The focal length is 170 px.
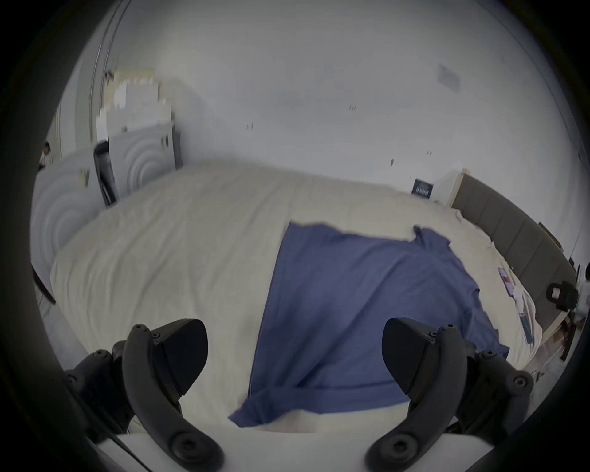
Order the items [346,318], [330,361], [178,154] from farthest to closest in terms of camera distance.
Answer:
[178,154], [346,318], [330,361]

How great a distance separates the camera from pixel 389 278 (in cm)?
37.6

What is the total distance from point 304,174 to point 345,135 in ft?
1.227

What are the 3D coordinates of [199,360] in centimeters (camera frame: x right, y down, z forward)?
(-5.2, 6.8, 7.0)

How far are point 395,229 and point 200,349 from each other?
0.664 meters

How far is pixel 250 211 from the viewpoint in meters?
0.557

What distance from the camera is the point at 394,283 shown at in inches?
14.42

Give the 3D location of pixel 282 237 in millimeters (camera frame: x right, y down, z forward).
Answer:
(-34, 3, 465)

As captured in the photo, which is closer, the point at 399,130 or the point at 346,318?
the point at 346,318

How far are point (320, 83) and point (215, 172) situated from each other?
2.741 ft

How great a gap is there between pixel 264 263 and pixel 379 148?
1.053 metres

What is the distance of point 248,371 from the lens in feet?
0.666

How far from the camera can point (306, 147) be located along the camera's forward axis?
103.3 centimetres

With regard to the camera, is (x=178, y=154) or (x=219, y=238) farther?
(x=178, y=154)

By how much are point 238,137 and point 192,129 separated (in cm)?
42.0

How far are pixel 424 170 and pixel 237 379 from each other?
1.443 metres

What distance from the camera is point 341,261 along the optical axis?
41.2 cm

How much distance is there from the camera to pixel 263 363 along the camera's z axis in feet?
0.708

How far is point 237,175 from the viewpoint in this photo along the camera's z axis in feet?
2.840

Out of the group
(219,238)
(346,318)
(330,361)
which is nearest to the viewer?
(330,361)

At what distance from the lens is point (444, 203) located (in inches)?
41.45

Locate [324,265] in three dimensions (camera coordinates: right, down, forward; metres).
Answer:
(0.066, 0.068, 0.396)

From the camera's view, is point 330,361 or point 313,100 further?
point 313,100
